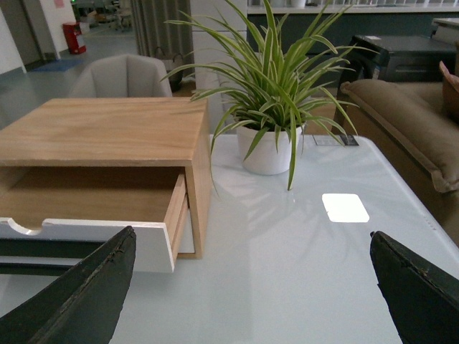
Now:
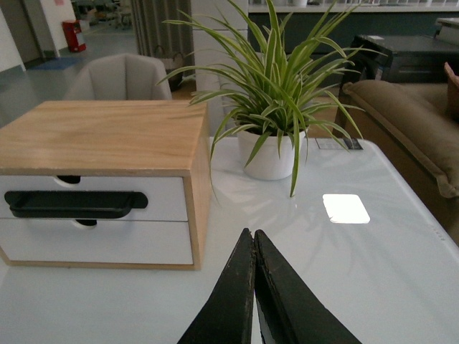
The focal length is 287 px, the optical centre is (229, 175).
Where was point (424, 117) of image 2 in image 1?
[420, 114]
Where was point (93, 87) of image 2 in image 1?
[95, 87]
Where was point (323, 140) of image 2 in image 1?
[320, 137]
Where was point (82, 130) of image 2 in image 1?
[88, 125]
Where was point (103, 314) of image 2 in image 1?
hidden
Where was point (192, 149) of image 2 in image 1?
[193, 141]
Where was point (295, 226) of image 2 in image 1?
[293, 218]
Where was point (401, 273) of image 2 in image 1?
hidden
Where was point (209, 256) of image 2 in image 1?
[209, 246]
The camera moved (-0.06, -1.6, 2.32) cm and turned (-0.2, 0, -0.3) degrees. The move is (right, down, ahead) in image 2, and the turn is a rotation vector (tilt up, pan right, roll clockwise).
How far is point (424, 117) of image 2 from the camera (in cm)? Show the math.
Same point in image 1: (420, 114)
Lens distortion: small
Without the rotation = (420, 114) rotated by (0.2, 0, 0.3) degrees = (420, 114)
Disparity in x = 420 - 424 = -4 px, too small to triangulate
Depth by eye ≈ 117.5 cm
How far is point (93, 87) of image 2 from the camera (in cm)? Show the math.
Same point in image 1: (95, 87)
Lens distortion: small
Without the rotation = (95, 87) rotated by (0.2, 0, 0.3) degrees = (95, 85)
Disparity in x = 95 - 93 = 2 px, too small to triangulate
Depth by eye ≈ 120.4 cm
